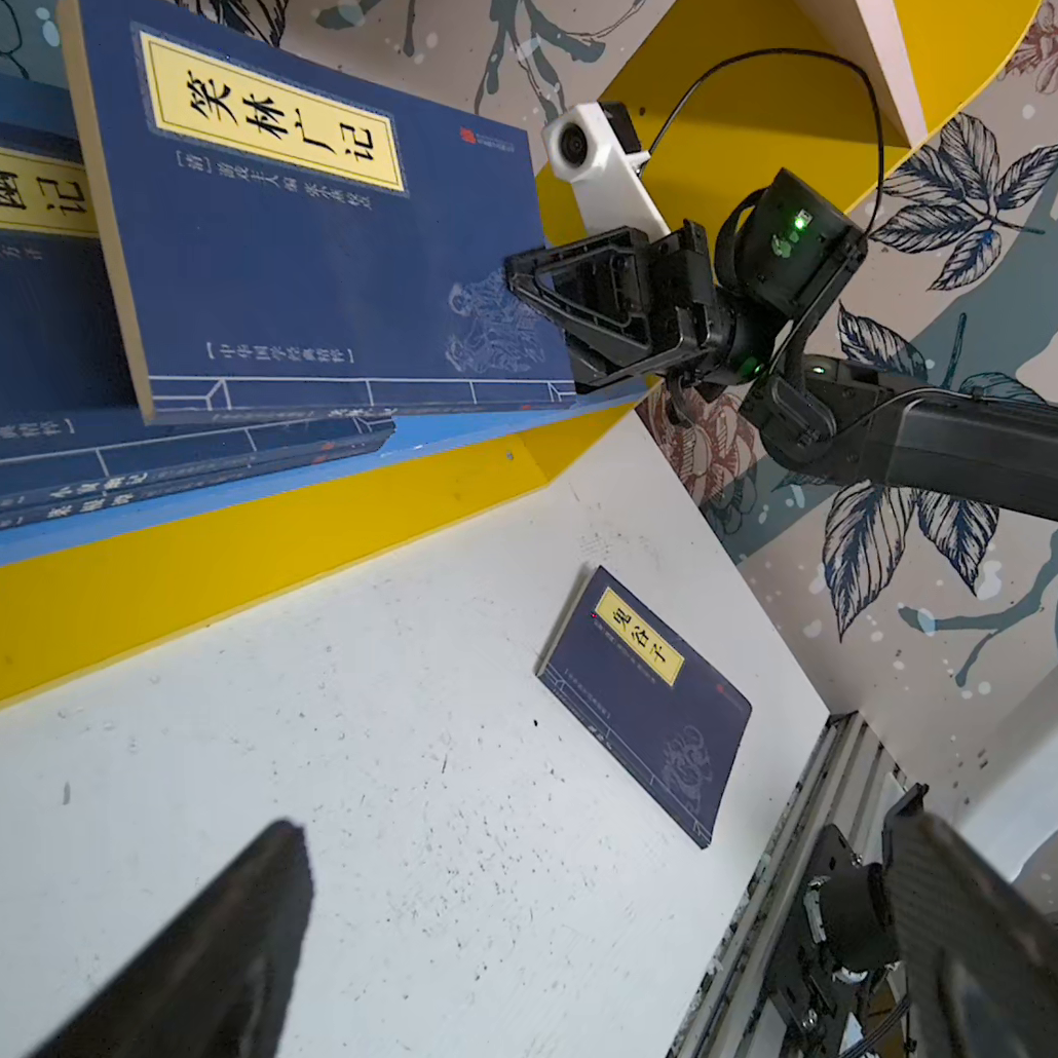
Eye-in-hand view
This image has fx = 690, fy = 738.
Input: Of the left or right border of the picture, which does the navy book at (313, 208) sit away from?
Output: Right.
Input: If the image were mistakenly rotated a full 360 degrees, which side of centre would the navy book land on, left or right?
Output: Left.
